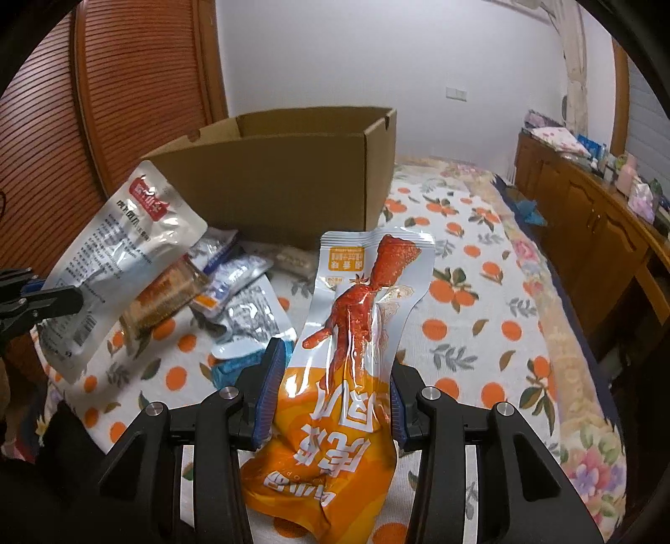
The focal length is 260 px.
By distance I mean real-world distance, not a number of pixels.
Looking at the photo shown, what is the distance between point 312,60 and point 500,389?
2208 millimetres

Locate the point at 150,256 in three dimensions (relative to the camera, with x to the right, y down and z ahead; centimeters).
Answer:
(-12.2, -1.4, 14.5)

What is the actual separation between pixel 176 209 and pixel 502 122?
2269mm

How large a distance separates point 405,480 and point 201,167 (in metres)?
0.316

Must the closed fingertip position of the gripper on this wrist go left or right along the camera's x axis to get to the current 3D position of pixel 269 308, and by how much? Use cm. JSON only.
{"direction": "left", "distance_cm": 4.7}

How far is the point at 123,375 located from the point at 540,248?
1.089 metres

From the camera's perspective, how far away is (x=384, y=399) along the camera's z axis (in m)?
0.091

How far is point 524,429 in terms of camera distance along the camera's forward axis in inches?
1.97

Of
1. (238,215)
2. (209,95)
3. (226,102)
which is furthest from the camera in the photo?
(226,102)

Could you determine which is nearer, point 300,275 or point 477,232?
point 300,275

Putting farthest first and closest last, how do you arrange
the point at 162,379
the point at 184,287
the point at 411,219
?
the point at 411,219 > the point at 184,287 > the point at 162,379

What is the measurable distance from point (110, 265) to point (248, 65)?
7.625 ft

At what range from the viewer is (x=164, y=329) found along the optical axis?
7.82 inches

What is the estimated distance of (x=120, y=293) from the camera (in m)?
0.136

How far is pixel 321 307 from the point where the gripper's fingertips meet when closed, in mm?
22

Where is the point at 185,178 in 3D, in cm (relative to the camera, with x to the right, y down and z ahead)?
(-16.3, -11.4, 24.7)

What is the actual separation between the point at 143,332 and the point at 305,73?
84.14 inches

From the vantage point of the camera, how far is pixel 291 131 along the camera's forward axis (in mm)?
397

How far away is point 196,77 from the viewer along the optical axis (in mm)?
858

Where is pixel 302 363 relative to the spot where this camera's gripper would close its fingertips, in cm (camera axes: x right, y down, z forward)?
(-1.2, 0.0, -2.6)

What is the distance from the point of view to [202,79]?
891 millimetres

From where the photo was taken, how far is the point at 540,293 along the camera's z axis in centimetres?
53.3

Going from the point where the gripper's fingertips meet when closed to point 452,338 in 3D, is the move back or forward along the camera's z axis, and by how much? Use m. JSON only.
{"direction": "forward", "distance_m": 0.048}

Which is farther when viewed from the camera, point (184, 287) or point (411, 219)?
point (411, 219)

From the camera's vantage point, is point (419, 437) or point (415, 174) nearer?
point (419, 437)

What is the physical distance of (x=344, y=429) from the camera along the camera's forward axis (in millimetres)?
83

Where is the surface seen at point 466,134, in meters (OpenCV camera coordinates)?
(1.089, -1.134, 1.598)
